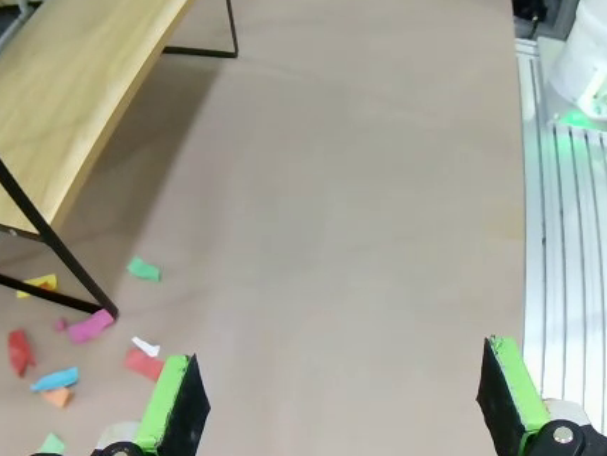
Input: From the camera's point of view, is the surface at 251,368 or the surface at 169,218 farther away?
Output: surface at 169,218
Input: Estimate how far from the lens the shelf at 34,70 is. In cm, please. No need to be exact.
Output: 46
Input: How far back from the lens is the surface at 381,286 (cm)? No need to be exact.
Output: 50
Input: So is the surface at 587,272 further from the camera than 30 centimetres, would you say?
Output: Yes.
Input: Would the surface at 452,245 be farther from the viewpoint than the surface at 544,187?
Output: No.
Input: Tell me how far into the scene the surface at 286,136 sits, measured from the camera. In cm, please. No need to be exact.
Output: 61
